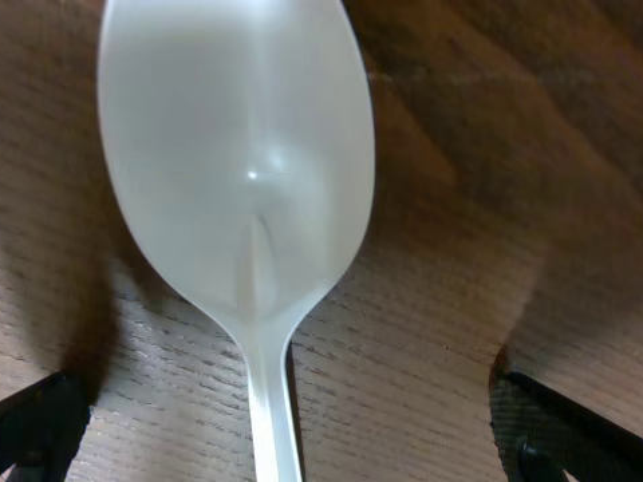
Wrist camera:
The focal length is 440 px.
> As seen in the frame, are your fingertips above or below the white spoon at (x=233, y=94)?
below
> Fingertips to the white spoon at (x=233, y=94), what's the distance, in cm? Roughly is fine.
6
